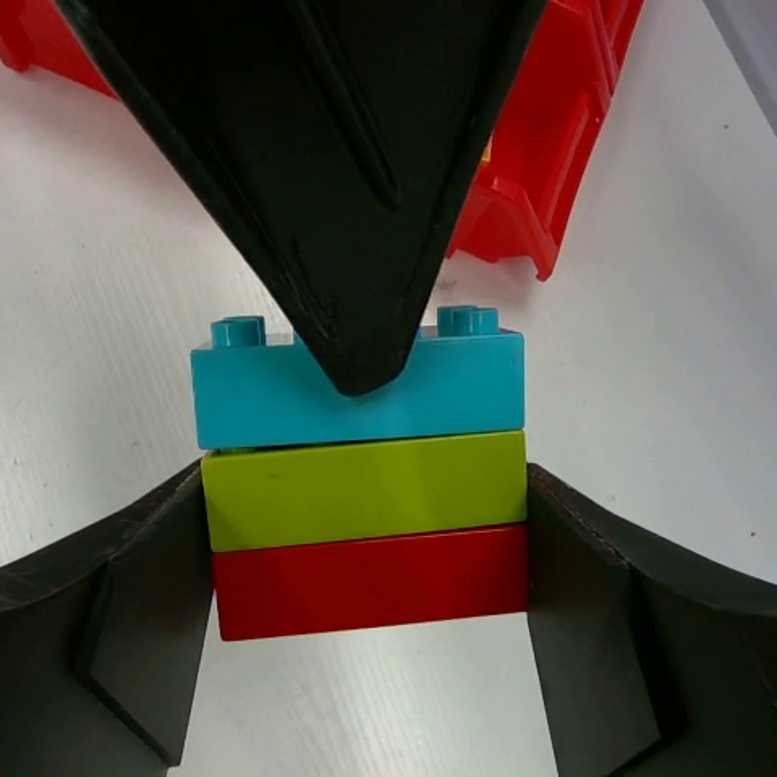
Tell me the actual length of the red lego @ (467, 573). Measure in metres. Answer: 0.061 m
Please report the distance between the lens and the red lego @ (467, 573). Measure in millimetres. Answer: 126 mm
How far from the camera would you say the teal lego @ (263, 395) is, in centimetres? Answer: 11.8 cm
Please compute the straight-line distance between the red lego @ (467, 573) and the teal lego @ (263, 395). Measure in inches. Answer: 2.1 in
